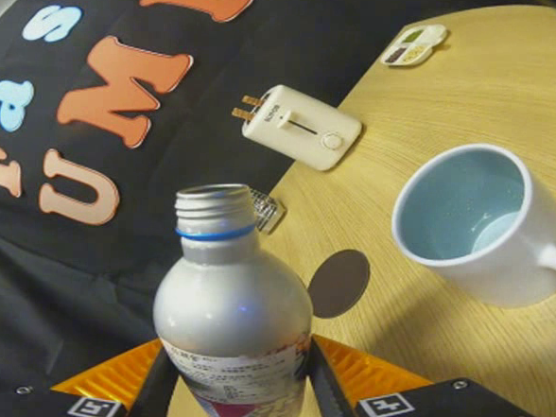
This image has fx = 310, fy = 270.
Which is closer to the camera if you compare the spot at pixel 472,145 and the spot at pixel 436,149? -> the spot at pixel 472,145
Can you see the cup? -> yes
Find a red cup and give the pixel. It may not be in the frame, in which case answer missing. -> missing
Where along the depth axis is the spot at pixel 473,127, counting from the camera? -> ~24.3 centimetres
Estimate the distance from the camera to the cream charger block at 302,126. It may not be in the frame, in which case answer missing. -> ~45.4 centimetres
